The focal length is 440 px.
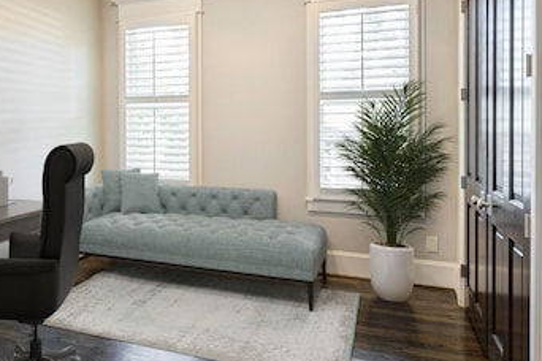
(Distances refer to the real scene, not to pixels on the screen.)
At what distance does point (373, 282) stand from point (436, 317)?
47cm

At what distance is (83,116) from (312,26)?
96.9 inches

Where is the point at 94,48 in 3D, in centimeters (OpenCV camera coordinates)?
(-190, -142, 440)

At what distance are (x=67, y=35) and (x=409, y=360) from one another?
3.89 metres

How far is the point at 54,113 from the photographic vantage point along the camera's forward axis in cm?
390

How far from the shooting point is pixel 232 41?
4.15 meters

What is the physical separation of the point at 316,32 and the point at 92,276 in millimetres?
2954

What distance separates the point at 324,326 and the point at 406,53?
230cm

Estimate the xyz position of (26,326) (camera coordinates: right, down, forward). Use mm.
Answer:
(-1648, 977, 2859)

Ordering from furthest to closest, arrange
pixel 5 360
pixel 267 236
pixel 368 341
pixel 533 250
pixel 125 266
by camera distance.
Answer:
1. pixel 125 266
2. pixel 267 236
3. pixel 368 341
4. pixel 5 360
5. pixel 533 250

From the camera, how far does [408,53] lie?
378 cm

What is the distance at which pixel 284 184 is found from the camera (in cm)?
417

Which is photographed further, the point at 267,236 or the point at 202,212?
the point at 202,212

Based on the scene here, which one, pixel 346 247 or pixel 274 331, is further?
pixel 346 247

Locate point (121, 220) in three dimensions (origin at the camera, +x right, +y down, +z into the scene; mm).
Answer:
(-1357, 357, 3854)

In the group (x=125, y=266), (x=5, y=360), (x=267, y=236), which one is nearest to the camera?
(x=5, y=360)

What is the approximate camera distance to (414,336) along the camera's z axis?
119 inches

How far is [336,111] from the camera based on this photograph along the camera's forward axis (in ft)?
13.0

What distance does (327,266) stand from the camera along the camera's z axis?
13.5 feet

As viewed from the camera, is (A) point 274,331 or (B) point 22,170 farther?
(B) point 22,170

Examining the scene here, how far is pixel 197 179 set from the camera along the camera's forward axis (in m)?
4.34

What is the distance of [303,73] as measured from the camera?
13.2 ft

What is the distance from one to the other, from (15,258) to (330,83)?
9.43ft
